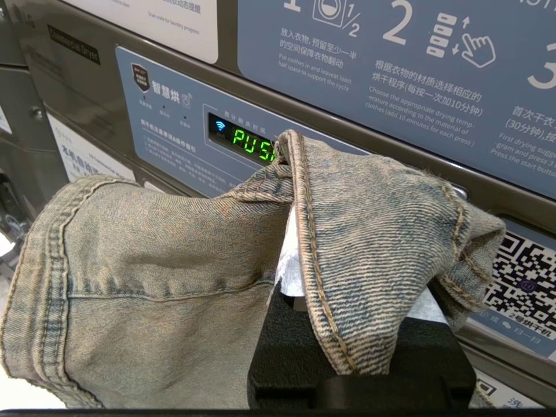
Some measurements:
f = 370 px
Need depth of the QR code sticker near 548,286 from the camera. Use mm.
Approx. 200 millimeters
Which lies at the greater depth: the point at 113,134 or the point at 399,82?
The point at 113,134
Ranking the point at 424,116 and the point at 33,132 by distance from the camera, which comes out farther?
The point at 33,132
